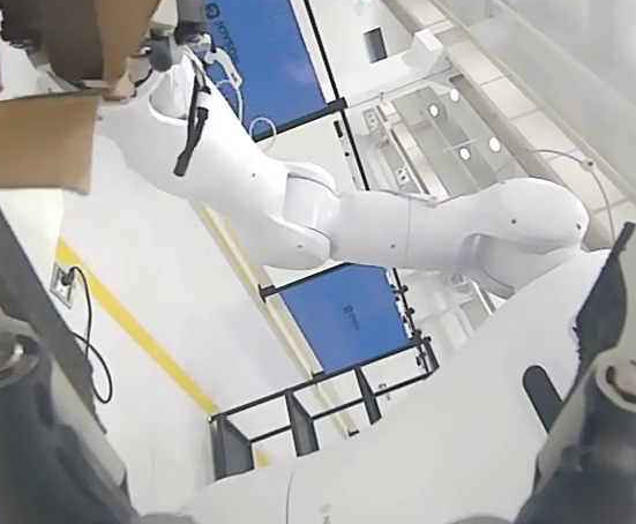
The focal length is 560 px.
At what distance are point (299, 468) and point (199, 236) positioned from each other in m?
3.066

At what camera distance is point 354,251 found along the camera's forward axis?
622 mm

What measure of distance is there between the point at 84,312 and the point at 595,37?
4895 millimetres

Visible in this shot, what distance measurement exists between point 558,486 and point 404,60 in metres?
6.780

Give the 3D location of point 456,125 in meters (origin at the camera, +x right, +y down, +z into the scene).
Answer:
(1.607, -1.580, 6.262)

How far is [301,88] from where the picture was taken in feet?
10.650

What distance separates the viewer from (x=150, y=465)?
1975 mm

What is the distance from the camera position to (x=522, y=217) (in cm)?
59.1

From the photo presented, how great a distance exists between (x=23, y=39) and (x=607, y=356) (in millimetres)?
235

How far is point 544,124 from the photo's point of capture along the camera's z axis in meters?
5.768

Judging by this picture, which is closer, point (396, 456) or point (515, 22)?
point (396, 456)

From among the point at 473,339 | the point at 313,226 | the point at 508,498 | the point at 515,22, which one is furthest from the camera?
the point at 515,22

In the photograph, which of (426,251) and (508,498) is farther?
(426,251)

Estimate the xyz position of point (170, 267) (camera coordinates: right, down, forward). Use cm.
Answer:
(-75.5, 2.5, 285.7)

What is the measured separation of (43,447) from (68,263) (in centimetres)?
200.9

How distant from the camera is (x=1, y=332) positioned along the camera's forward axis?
0.083m

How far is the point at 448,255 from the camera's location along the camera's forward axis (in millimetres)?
631

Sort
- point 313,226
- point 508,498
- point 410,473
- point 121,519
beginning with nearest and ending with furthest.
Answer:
point 121,519
point 508,498
point 410,473
point 313,226

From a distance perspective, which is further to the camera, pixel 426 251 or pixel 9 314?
pixel 426 251

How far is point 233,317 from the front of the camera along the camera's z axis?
3.682 meters

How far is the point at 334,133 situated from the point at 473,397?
322.4 centimetres

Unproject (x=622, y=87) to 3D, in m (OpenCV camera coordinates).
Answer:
(2.735, -1.554, 4.714)

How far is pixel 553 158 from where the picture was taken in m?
5.605
